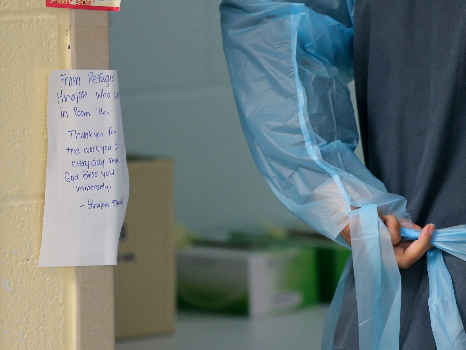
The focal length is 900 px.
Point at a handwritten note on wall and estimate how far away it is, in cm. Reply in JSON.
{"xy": [83, 169], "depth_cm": 100.0}
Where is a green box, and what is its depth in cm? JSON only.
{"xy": [247, 279], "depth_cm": 161.5}
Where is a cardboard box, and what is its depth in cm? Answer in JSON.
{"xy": [146, 253], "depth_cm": 152.5}
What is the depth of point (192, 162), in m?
1.822
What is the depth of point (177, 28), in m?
1.765
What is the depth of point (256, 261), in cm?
161.7
